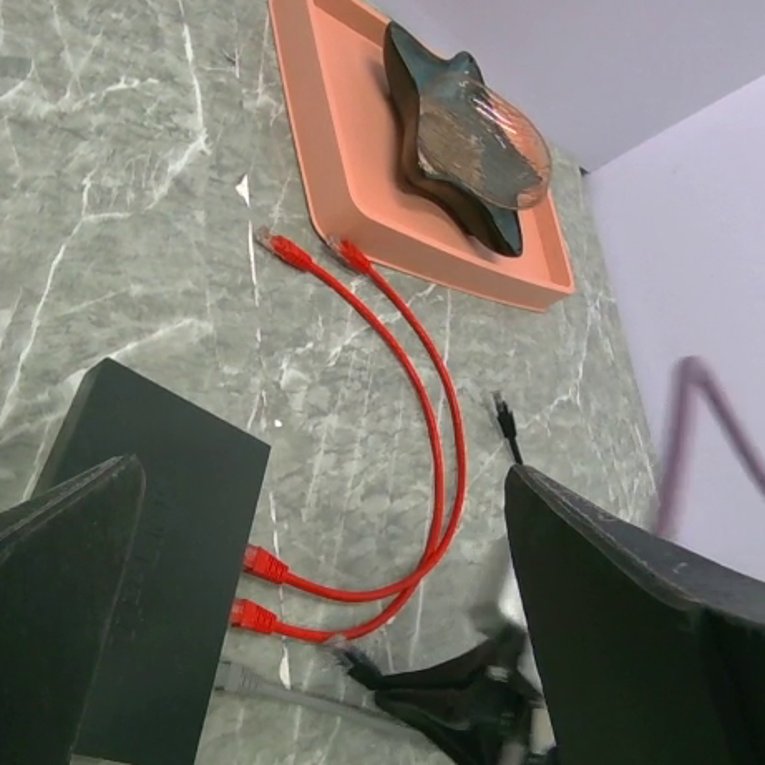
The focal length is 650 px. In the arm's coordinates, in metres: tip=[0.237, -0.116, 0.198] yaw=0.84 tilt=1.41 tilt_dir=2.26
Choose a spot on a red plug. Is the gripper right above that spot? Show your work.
Red plug: pixel (261, 563)
Spot straight below the gripper: (26, 581)
Error right in the image ≈ 0.107 m
Error up in the image ≈ 0.022 m
Image right, in the arm's axes = (cos(yaw), sin(yaw)) = (cos(0.84), sin(0.84)) = (0.667, 0.745)
Image up, in the arm's axes = (-sin(yaw), cos(yaw)) = (-0.745, 0.667)
Move = error right × image right + error up × image up = 0.107 × (0.667, 0.745) + 0.022 × (-0.745, 0.667) = (0.055, 0.094) m
New position = tip + move = (0.237, -0.116) + (0.055, 0.094) = (0.292, -0.022) m
Distance to move = √(0.055² + 0.094²) = 0.109 m
Lined up (within 0.02 m)? 0.109 ≥ 0.02, so no
